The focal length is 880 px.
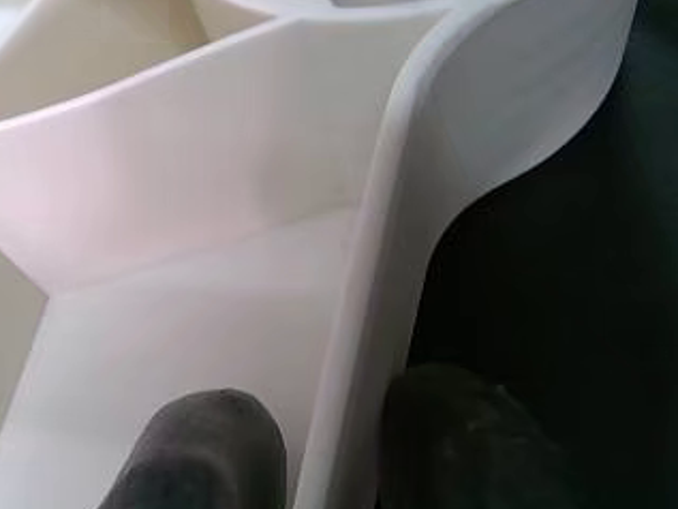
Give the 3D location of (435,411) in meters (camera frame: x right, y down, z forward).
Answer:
(0.009, 0.015, 0.081)

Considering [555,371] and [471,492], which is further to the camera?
[555,371]

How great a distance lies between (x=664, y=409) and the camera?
5.10 inches

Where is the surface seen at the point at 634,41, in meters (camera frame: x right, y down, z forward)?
(0.050, -0.036, 0.160)

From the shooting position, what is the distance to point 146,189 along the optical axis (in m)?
0.140

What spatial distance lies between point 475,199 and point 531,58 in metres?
0.035

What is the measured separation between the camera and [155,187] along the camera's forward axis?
14.0 centimetres

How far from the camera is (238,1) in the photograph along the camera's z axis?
0.121 m

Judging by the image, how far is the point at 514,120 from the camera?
13.5cm

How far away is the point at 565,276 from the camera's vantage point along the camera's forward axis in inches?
5.67

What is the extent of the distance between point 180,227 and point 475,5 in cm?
6.3

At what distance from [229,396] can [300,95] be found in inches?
2.10

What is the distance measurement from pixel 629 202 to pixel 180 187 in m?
0.072

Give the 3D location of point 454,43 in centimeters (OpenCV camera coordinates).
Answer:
(1.3, -2.4, 10.8)

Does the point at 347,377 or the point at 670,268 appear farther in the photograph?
the point at 670,268

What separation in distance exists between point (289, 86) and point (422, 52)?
26 mm

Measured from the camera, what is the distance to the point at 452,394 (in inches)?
3.29

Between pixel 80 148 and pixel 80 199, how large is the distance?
0.038 feet

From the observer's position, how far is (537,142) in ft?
0.480

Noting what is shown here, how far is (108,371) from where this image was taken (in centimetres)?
14.6

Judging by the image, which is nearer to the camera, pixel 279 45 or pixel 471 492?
pixel 471 492
